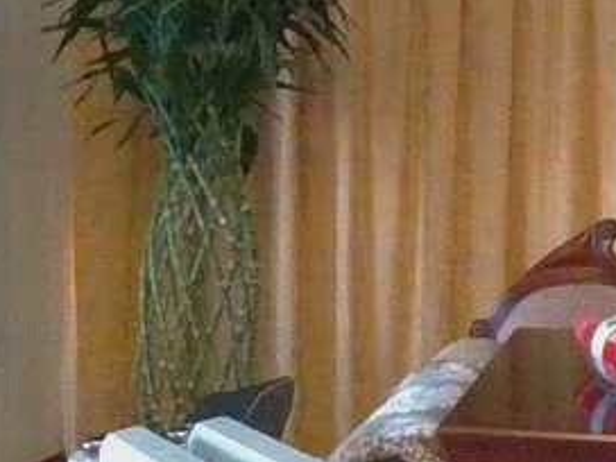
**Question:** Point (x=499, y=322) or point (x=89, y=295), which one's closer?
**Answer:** point (x=499, y=322)

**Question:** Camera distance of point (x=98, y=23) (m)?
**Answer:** 2.31 metres

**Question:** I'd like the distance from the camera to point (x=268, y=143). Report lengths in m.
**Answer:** 2.94 metres

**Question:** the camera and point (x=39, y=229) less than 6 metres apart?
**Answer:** yes

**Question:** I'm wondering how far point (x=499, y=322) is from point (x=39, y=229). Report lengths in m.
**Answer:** 1.60 metres

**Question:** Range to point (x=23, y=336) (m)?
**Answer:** 2.97 metres

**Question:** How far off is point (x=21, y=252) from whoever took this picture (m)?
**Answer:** 2.96 metres

